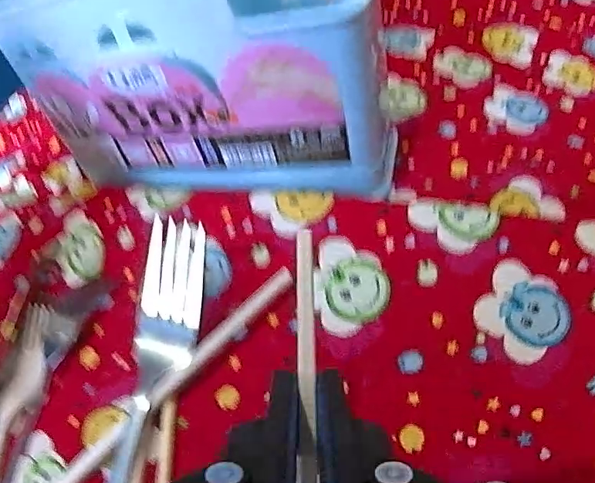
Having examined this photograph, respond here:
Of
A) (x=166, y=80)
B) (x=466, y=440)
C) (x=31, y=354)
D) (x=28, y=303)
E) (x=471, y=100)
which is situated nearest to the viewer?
(x=466, y=440)

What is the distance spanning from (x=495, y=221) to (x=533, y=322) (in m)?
0.05

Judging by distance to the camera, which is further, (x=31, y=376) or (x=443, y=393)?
(x=31, y=376)

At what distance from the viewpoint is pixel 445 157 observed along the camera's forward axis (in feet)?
0.80

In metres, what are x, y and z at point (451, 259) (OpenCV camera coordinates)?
(0.063, 0.007, 0.186)

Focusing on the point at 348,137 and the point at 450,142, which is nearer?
the point at 348,137

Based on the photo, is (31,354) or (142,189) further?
(142,189)

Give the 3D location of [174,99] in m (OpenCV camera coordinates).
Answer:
(-0.054, -0.062, 0.197)

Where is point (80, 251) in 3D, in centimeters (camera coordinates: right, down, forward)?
(-11.8, 0.5, 23.9)

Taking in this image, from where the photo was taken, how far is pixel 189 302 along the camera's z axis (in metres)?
0.21

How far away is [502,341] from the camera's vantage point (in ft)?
0.55

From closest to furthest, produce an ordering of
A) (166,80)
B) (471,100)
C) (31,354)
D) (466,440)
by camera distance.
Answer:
(466,440) → (166,80) → (31,354) → (471,100)

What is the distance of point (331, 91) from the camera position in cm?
18.5

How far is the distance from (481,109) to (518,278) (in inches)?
4.99

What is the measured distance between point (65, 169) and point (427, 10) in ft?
0.97

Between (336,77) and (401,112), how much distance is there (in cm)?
10.5

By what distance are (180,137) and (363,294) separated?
0.11 meters

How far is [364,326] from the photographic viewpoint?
0.18 m

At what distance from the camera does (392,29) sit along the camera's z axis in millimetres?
324

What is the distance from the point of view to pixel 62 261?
0.24 metres

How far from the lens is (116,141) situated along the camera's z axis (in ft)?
0.77

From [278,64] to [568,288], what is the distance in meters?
0.15

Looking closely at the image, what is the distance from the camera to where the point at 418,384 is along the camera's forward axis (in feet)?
0.54
